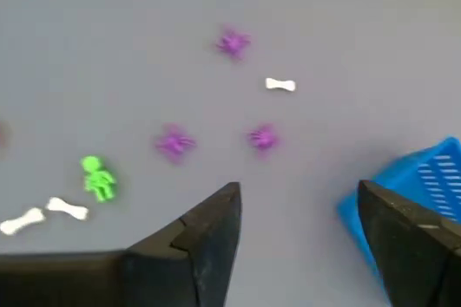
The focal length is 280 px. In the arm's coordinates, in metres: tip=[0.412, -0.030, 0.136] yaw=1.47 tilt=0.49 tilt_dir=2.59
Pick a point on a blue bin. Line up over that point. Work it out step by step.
Blue bin: at (432, 190)
Spot straight below the gripper: (247, 184)
Gap right in the image ≈ 0.182 m
Gap up in the image ≈ -0.006 m
Image right, in the arm's axes = (cos(yaw), sin(yaw)) = (cos(1.47), sin(1.47)) = (0.101, 0.995)
Image up, in the arm's axes = (-sin(yaw), cos(yaw)) = (-0.995, 0.101)
Move = gap right × image right + gap up × image up = 0.182 × (0.101, 0.995) + (-0.006) × (-0.995, 0.101) = (0.024, 0.180) m
Goal = tip + move = (0.412, -0.030) + (0.024, 0.180) = (0.436, 0.150) m
Distance to move = √(0.024² + 0.180²) = 0.182 m
Lined up already (within 0.02 m)? 0.182 ≥ 0.02, so no
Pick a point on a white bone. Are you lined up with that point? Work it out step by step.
White bone: at (279, 84)
Spot straight below the gripper: (247, 184)
Gap right in the image ≈ 0.025 m
Gap up in the image ≈ 0.087 m
Image right, in the arm's axes = (cos(yaw), sin(yaw)) = (cos(1.47), sin(1.47)) = (0.101, 0.995)
Image up, in the arm's axes = (-sin(yaw), cos(yaw)) = (-0.995, 0.101)
Move = gap right × image right + gap up × image up = 0.025 × (0.101, 0.995) + 0.087 × (-0.995, 0.101) = (-0.084, 0.034) m
Goal = tip + move = (0.412, -0.030) + (-0.084, 0.034) = (0.328, 0.004) m
Distance to move = √((-0.084)² + 0.034²) = 0.091 m
Lined up (within 0.02 m)? 0.091 ≥ 0.02, so no
